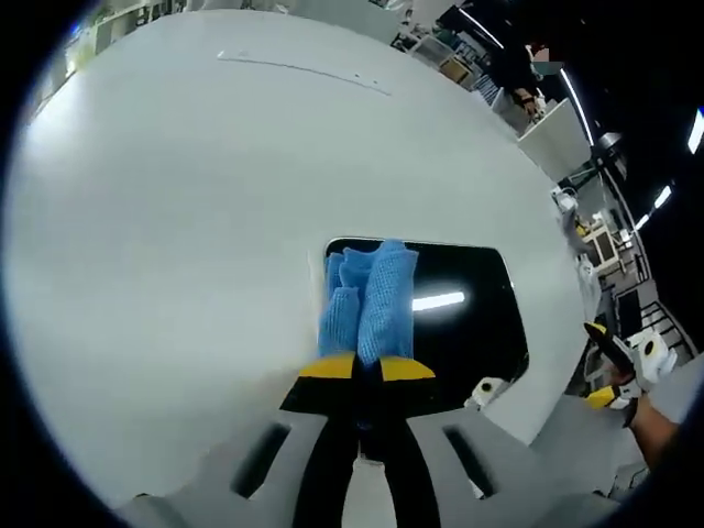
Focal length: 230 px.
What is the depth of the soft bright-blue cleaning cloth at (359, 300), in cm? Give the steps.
Physical span: about 4.8 cm
Edge pixels: (328, 299), (411, 304)
Span in the image = sqrt((411 - 328)^2 + (304 - 299)^2) = 83 px
Distance = focal length * physical span / span in the image = 230 * 4.8 / 83 = 13.3 cm
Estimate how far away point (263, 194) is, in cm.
16.0
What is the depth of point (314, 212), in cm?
17.4
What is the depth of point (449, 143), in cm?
35.6
